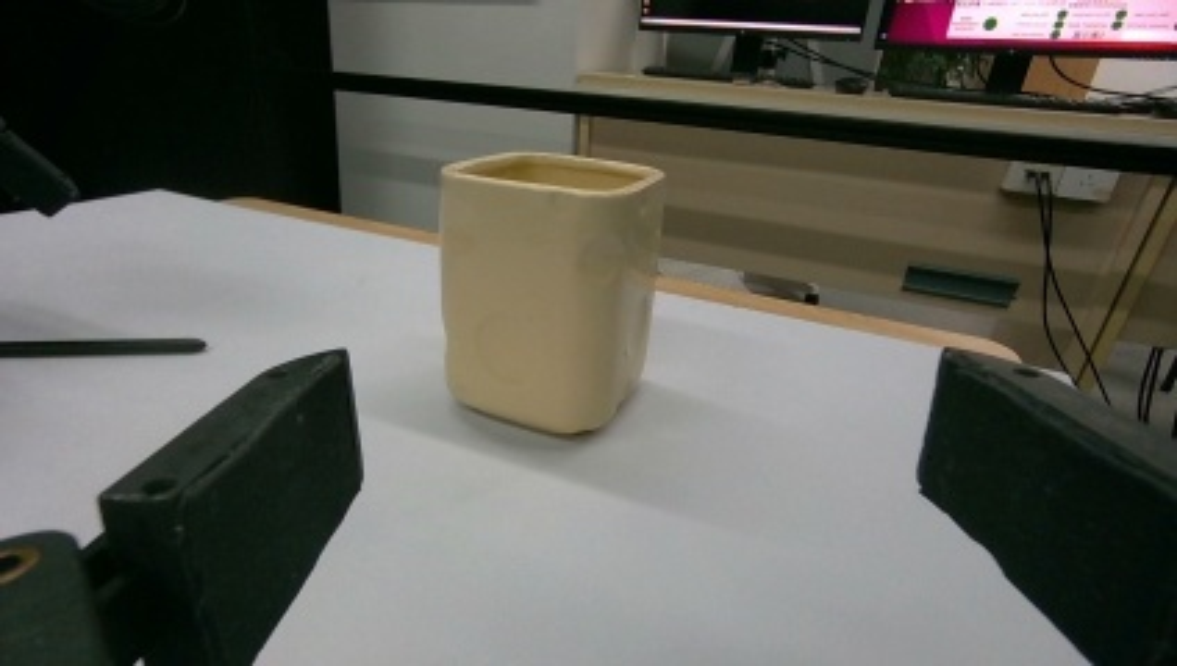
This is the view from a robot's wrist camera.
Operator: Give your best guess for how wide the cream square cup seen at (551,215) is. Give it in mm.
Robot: Looks like 91 mm.
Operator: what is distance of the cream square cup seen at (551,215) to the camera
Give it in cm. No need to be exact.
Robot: The cream square cup seen at (551,215) sits about 22 cm away.
